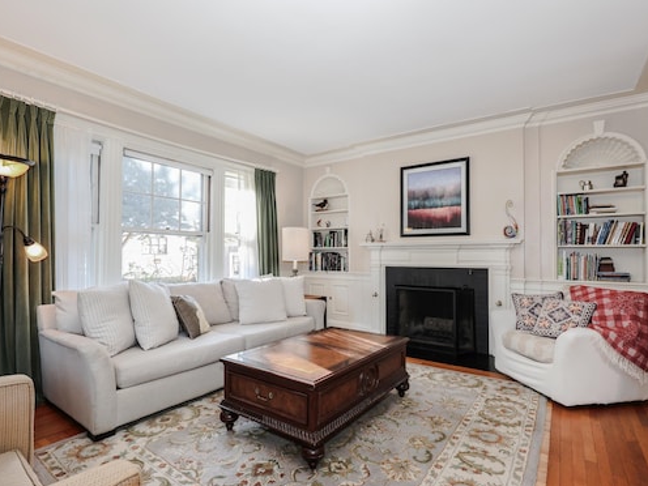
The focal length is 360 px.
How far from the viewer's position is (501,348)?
3280 mm

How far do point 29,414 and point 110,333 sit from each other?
1.15 meters

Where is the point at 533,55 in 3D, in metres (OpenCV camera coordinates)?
(1.58, -1.41, 2.76)

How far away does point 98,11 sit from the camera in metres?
2.31

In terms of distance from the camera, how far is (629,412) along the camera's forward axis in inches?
99.5

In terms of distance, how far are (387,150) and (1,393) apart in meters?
4.34

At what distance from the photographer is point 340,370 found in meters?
2.07

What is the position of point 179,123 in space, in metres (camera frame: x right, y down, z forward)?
(-1.55, -1.28, 3.96)

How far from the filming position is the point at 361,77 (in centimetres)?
312

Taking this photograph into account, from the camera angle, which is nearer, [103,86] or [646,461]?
[646,461]

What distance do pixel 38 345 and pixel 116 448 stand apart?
1299mm

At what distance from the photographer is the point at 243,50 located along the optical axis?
2.73 meters

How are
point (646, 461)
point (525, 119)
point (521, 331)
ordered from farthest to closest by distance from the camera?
point (525, 119), point (521, 331), point (646, 461)

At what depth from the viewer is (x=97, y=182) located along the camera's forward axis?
338cm

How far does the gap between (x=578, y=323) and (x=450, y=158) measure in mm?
2240

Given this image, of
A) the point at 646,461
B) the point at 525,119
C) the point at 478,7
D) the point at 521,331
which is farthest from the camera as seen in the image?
the point at 525,119

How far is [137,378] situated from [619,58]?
418cm

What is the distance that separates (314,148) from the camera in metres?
5.16

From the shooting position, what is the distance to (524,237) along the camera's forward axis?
3859 millimetres

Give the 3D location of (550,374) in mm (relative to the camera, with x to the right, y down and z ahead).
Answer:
(1705, 988, 2704)

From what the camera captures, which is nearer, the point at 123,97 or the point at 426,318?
the point at 123,97

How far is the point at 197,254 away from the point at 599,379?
3.93 meters

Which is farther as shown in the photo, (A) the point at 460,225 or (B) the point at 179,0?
(A) the point at 460,225
